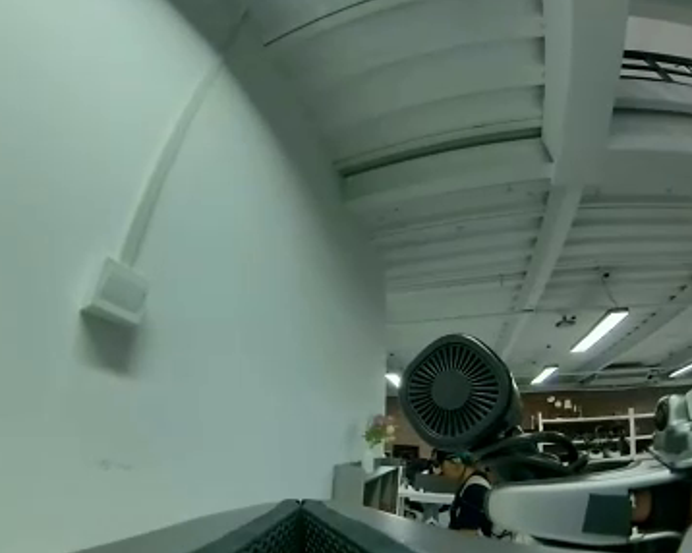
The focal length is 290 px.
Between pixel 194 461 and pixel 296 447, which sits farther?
pixel 296 447

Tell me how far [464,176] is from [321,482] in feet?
5.146

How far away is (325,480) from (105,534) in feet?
2.834

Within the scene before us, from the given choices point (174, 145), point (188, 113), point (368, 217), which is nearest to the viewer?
point (174, 145)

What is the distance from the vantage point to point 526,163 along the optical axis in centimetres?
143.6

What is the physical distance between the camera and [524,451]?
14.6 centimetres

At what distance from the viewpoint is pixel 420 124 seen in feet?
4.893

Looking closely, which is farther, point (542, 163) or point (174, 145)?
point (542, 163)

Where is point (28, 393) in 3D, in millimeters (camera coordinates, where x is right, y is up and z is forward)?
(-400, -120, 218)

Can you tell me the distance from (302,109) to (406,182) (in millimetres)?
639

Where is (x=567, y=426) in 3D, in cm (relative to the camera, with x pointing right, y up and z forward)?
(427.4, -247.3, 442.6)

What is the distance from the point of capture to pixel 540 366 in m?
4.707

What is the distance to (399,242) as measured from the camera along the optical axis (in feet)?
7.789

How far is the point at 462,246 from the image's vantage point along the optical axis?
2376mm

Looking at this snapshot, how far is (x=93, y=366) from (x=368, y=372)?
153.7 cm

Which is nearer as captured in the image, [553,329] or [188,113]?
[188,113]

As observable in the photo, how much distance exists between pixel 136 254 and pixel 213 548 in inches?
20.55

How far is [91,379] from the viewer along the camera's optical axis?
0.309 metres

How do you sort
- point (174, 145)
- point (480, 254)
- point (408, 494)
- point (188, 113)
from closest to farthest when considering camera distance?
point (174, 145)
point (188, 113)
point (480, 254)
point (408, 494)

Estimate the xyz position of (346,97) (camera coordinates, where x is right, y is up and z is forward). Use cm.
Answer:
(2.4, 85.6, 137.4)

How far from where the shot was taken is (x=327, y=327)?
3.914 ft

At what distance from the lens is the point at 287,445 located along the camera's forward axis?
748 millimetres

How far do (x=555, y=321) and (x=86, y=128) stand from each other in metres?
3.561
